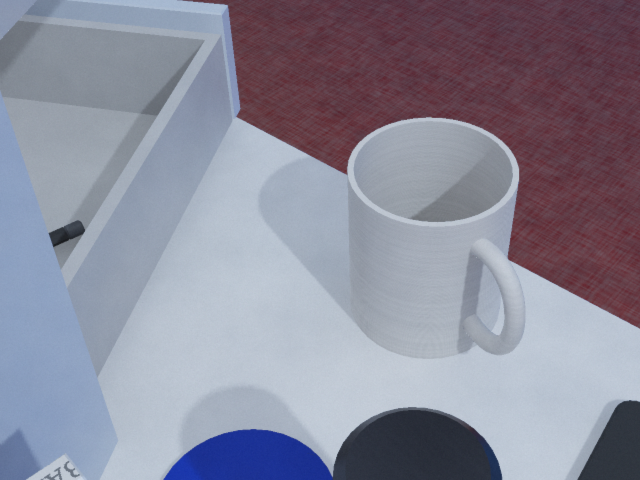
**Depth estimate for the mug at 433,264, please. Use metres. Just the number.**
0.43

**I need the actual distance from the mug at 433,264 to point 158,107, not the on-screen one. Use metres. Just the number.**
0.27

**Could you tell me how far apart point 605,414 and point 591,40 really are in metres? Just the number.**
1.96

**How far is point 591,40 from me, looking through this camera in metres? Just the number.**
2.25

